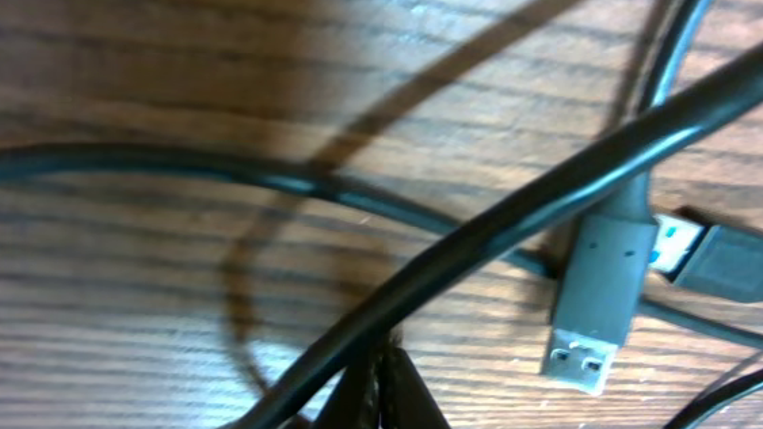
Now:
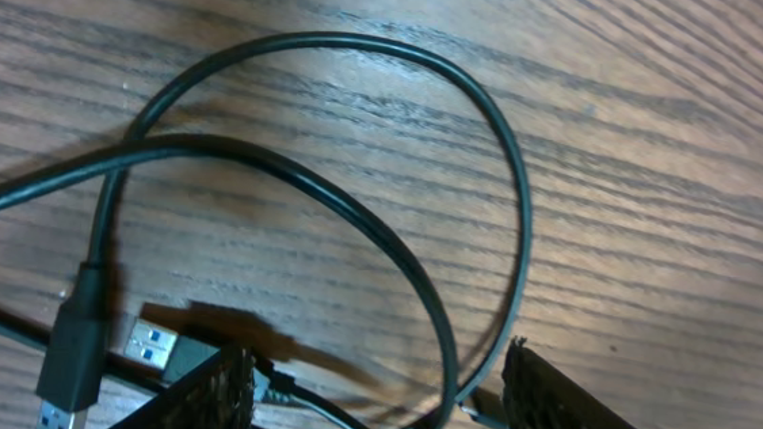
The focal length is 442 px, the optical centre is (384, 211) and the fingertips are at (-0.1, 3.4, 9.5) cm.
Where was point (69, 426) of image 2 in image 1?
[608, 360]
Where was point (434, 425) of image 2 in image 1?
out of view
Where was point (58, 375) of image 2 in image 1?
[606, 299]
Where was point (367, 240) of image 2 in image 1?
out of view
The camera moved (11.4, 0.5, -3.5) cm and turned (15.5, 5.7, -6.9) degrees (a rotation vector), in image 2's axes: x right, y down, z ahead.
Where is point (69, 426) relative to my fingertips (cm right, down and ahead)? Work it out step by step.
Same point in image 1: (608, 360)
Lens distortion: small
Corrected for the turn = (608, 360) rotated by (-15.5, -5.7, 6.9) degrees = (555, 527)
Parallax in x = 555 - 69 = 486 px
Pixels from centre = 555 - 384 = 171 px
Depth = (focal length * move right - pixels from centre * move ahead) / parallax = (442 * 11.4 - 171 * (-3.5)) / 486 = (5038.8 - (-598.5)) / 486 = 5637.3 / 486 = 11.6 cm
Right of the camera = (x - centre x) * depth / focal length = (69 - 384) * 11.6 / 442 = -8.3 cm
Down from the camera = (y - centre y) * depth / focal length = (426 - 211) * 11.6 / 442 = 5.6 cm
Offset = (right, down, depth) - fingertips = (-8.3, 5.6, 11.6) - (-0.1, 3.4, 9.5) = (-8.2, 2.2, 2.1) cm
Between the fingers? no
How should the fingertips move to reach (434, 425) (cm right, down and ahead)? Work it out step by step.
Same point in image 1: out of view, so can't triangulate
Depth by eye ~ 15.3 cm
Right of the camera = (x - centre x) * depth / focal length = (434 - 384) * 15.3 / 442 = 1.7 cm
Down from the camera = (y - centre y) * depth / focal length = (425 - 211) * 15.3 / 442 = 7.4 cm
Offset = (right, down, depth) - fingertips = (1.7, 7.4, 15.3) - (-0.1, 3.4, 9.5) = (1.8, 4.0, 5.8) cm
Between the fingers? no
